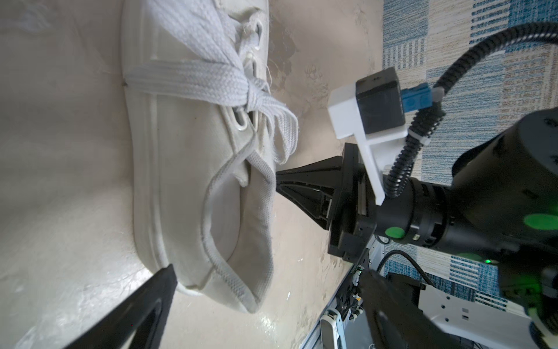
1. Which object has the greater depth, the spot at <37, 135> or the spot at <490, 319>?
The spot at <490, 319>
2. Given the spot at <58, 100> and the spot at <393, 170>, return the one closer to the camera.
The spot at <58, 100>
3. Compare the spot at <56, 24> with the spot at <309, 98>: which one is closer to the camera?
The spot at <56, 24>
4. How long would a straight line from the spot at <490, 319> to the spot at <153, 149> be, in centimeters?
50.3 cm
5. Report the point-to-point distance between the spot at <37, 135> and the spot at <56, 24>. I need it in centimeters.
5.8 cm
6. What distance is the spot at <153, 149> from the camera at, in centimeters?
11.6 cm
